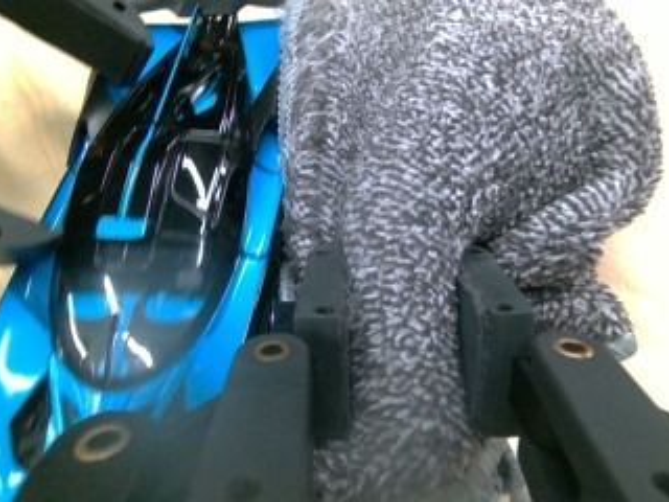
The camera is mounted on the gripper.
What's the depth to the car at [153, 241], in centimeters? About 10.5 centimeters from the camera.
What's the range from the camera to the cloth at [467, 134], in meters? That's 0.084 meters.
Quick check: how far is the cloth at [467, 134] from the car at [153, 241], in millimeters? They're about 72 millimeters apart.
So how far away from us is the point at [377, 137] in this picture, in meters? It's roughly 0.089 meters from the lens.
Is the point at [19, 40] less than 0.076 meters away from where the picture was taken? No
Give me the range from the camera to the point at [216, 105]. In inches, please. Roughly 4.8 inches from the viewpoint.
